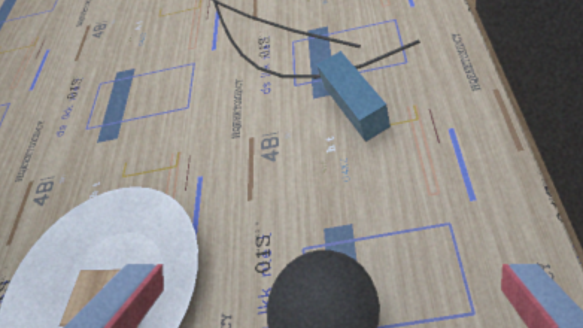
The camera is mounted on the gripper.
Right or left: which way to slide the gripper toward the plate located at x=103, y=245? Left
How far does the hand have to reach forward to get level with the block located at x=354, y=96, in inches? 8.2 inches
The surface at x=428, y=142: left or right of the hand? Right
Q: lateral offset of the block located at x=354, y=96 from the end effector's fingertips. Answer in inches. Right by 0.6 inches
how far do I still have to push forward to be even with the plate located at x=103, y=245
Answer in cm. 19.5 centimeters
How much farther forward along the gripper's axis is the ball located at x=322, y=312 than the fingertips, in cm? 7.7 centimeters
